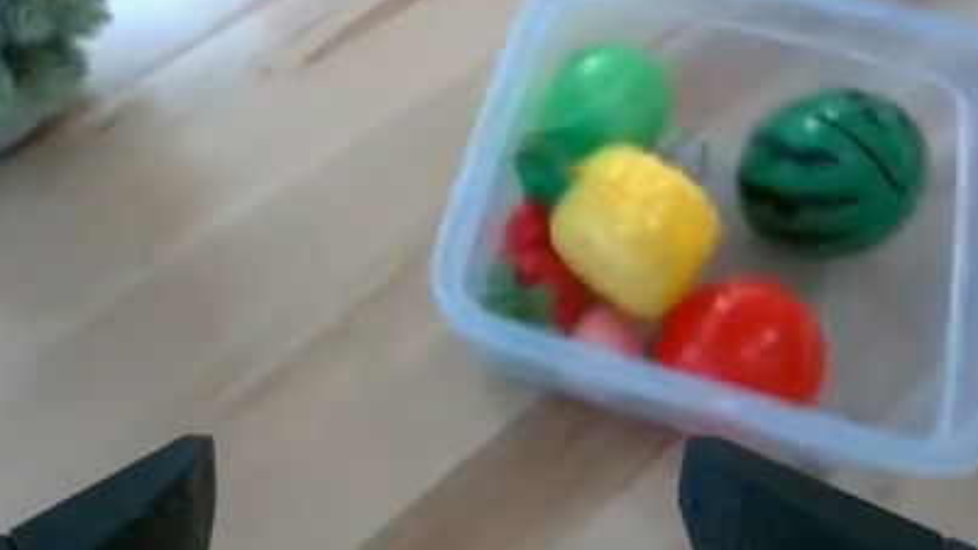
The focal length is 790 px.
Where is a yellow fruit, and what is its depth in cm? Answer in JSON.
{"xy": [634, 231], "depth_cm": 25.9}
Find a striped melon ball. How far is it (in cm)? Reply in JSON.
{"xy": [830, 138], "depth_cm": 27.1}
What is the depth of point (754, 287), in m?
0.264
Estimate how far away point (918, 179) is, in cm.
27.2
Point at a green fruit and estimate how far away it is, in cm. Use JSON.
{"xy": [607, 94], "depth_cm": 28.8}
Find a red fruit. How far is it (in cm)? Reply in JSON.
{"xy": [744, 338], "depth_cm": 25.5}
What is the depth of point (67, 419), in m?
0.307
